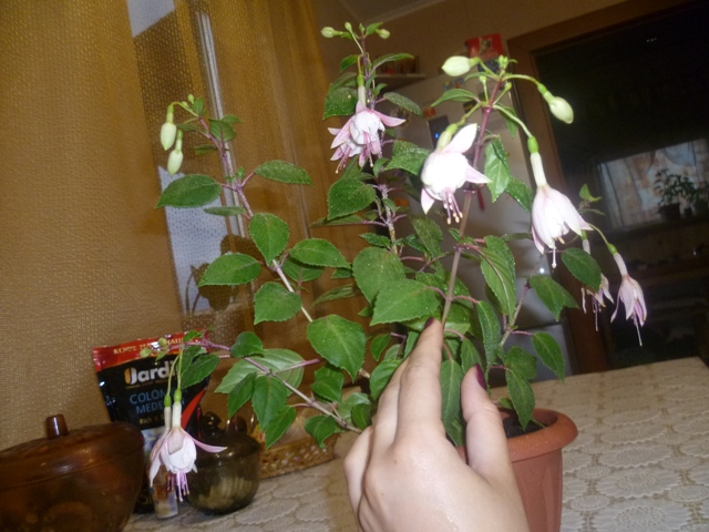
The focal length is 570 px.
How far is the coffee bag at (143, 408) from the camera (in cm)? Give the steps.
Endpoints: (102, 346), (151, 511)
Real span ~ 21.6 cm
Apparent span = sqrt((151 - 102)**2 + (511 - 346)**2) = 172 px
Distance from the camera = focal length * real span / apparent span = 570 * 21.6 / 172 = 71.6 cm
